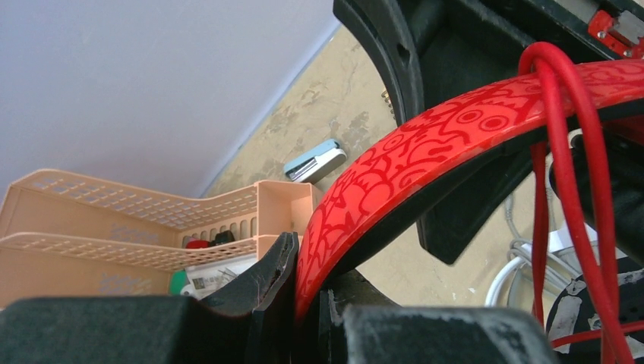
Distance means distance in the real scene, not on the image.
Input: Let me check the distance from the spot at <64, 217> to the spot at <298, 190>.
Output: Around 33.3 cm.
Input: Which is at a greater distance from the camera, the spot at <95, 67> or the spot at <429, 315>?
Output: The spot at <95, 67>.
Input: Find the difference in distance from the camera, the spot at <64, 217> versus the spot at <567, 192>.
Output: Around 39.0 cm.
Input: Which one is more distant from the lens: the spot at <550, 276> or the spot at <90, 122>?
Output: The spot at <90, 122>.
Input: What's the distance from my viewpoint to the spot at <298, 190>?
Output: Around 50.7 cm.
